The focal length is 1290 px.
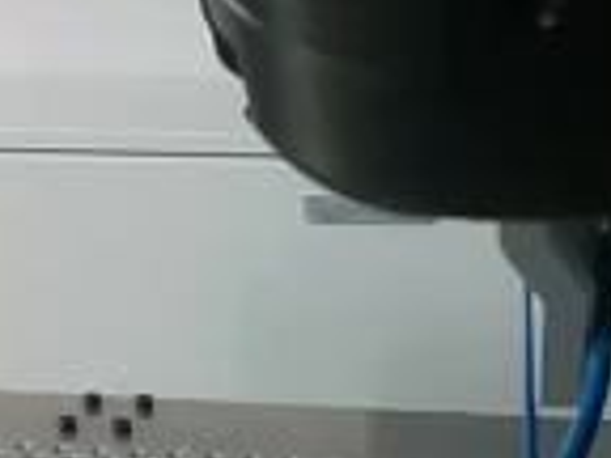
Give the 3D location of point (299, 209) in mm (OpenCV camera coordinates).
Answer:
(-5, -17, 1164)

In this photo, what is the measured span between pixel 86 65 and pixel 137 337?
350 mm

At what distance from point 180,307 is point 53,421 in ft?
1.687

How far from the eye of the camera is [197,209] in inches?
46.78

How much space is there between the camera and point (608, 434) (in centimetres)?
63.9

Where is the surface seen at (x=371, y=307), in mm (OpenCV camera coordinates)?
(59, 71, 1167)

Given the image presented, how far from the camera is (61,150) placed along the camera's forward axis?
3.974 ft

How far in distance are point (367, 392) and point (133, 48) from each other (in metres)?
0.473

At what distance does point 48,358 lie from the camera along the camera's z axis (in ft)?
4.176

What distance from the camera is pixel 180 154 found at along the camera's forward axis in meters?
1.180

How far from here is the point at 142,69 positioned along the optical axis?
1429 mm

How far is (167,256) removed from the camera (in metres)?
1.208

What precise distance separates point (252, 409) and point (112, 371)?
1.885 ft

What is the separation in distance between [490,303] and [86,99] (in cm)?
46.3

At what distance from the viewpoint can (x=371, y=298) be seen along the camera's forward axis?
1.165m

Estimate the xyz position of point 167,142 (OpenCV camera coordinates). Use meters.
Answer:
(-0.120, -0.076, 1.188)

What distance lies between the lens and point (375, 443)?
0.654m
